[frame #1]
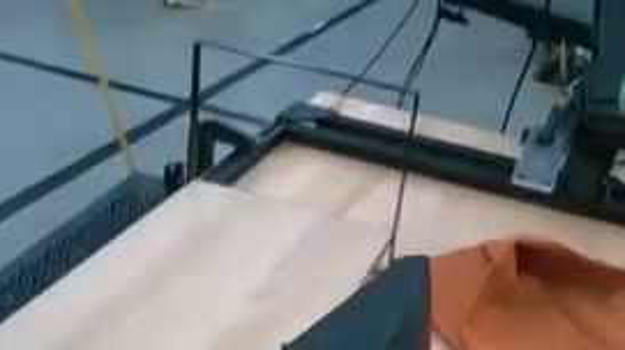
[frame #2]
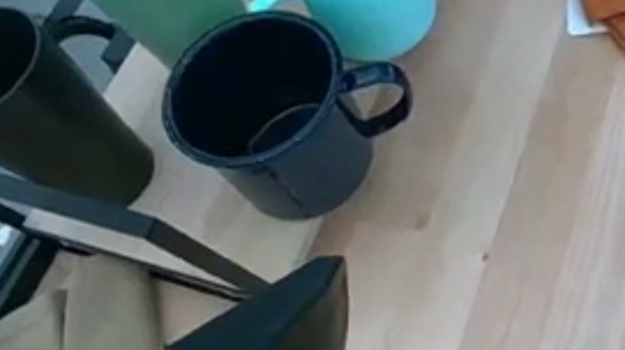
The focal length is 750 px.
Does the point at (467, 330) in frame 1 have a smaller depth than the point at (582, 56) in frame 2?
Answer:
No.
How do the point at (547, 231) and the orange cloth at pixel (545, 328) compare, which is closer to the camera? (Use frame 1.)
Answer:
The orange cloth at pixel (545, 328).
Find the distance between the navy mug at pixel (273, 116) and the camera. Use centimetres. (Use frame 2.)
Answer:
49.8 centimeters.
